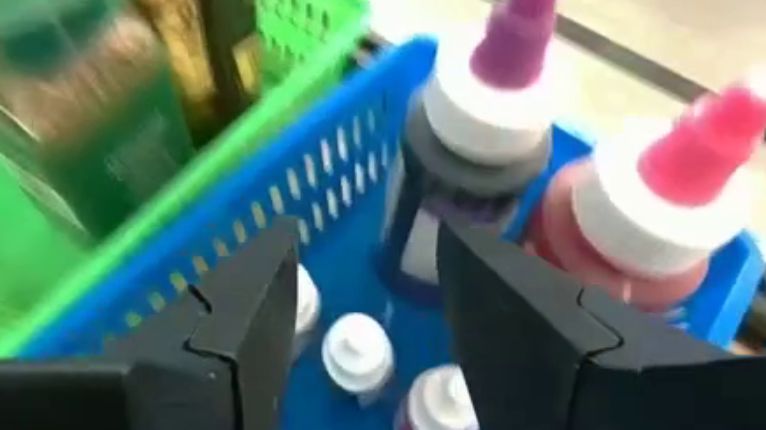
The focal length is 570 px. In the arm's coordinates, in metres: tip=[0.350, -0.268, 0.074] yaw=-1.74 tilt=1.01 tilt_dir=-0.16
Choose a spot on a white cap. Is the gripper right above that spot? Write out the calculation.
White cap: at (357, 355)
Where the gripper would land: (370, 326)
Gap right in the picture ≈ -0.003 m
Gap up in the picture ≈ -0.007 m
Picture right, in the arm's axes = (cos(yaw), sin(yaw)) = (cos(-1.74), sin(-1.74)) = (-0.168, -0.986)
Picture up, in the arm's axes = (-sin(yaw), cos(yaw)) = (0.986, -0.168)
Move = gap right · picture right + gap up · picture up = -0.003 · (-0.168, -0.986) + (-0.007) · (0.986, -0.168) = (-0.006, 0.004) m
New position = tip + move = (0.350, -0.268) + (-0.006, 0.004) = (0.344, -0.264) m
Length of the move = √((-0.006)² + 0.004²) = 0.007 m
Lined up (within 0.02 m)? 0.007 < 0.02, so yes
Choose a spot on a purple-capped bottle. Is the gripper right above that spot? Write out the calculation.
Purple-capped bottle: at (475, 153)
Where the gripper would land: (370, 326)
Gap right in the picture ≈ 0.022 m
Gap up in the picture ≈ 0.022 m
Picture right, in the arm's axes = (cos(yaw), sin(yaw)) = (cos(-1.74), sin(-1.74)) = (-0.168, -0.986)
Picture up, in the arm's axes = (-sin(yaw), cos(yaw)) = (0.986, -0.168)
Move = gap right · picture right + gap up · picture up = 0.022 · (-0.168, -0.986) + 0.022 · (0.986, -0.168) = (0.018, -0.025) m
New position = tip + move = (0.350, -0.268) + (0.018, -0.025) = (0.368, -0.293) m
Length of the move = √(0.018² + (-0.025)²) = 0.031 m
Lined up (within 0.02 m)? 0.031 ≥ 0.02, so no
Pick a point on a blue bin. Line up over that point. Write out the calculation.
Blue bin: at (315, 178)
Where the gripper would land: (370, 326)
Gap right in the picture ≈ -0.014 m
Gap up in the picture ≈ 0.048 m
Picture right, in the arm's axes = (cos(yaw), sin(yaw)) = (cos(-1.74), sin(-1.74)) = (-0.168, -0.986)
Picture up, in the arm's axes = (-sin(yaw), cos(yaw)) = (0.986, -0.168)
Move = gap right · picture right + gap up · picture up = -0.014 · (-0.168, -0.986) + 0.048 · (0.986, -0.168) = (0.050, 0.006) m
New position = tip + move = (0.350, -0.268) + (0.050, 0.006) = (0.400, -0.262) m
Length of the move = √(0.050² + 0.006²) = 0.050 m
Lined up to begin with (within 0.02 m)? 0.050 ≥ 0.02, so no
